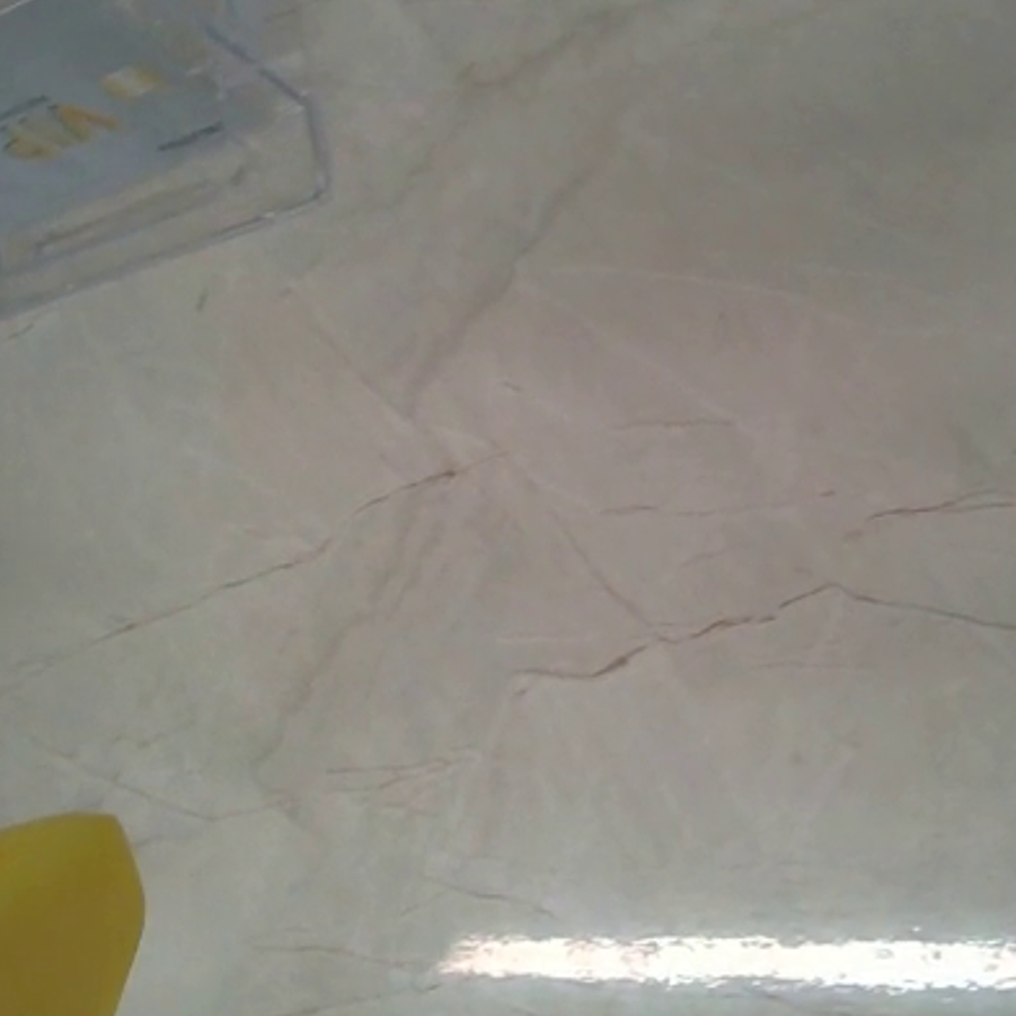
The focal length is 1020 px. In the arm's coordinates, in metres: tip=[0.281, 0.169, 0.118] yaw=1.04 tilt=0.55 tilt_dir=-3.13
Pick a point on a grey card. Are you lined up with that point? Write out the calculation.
Grey card: at (52, 107)
Spot straight below the gripper: (807, 662)
Gap right in the image ~ -0.149 m
Gap up in the image ~ 0.114 m
Image right, in the arm's axes = (cos(yaw), sin(yaw)) = (cos(1.04), sin(1.04)) = (0.506, 0.862)
Image up, in the arm's axes = (-sin(yaw), cos(yaw)) = (-0.862, 0.506)
Move = gap right * image right + gap up * image up = -0.149 * (0.506, 0.862) + 0.114 * (-0.862, 0.506) = (-0.174, -0.071) m
Target = tip + move = (0.281, 0.169) + (-0.174, -0.071) = (0.107, 0.098) m
Distance to move = sqrt((-0.174)**2 + (-0.071)**2) = 0.188 m
Lined up (within 0.02 m)? 0.188 >= 0.02, so no
